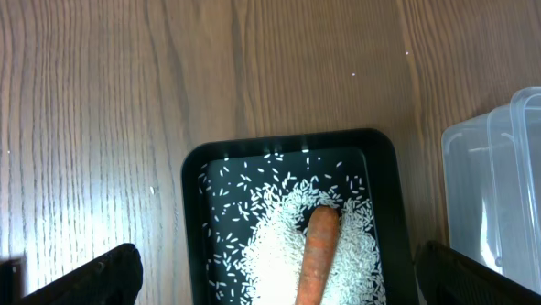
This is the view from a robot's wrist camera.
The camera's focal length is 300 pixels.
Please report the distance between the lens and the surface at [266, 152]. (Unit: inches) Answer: It's about 11.1 in away.
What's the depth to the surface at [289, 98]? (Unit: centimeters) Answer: Roughly 30.0 cm.
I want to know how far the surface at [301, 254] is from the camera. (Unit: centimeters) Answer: About 27.8 cm from the camera.
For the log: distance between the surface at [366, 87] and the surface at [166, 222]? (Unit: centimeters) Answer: 24.1 cm
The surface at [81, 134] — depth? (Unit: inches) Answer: Estimated at 10.5 in.
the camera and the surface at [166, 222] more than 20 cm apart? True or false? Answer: true
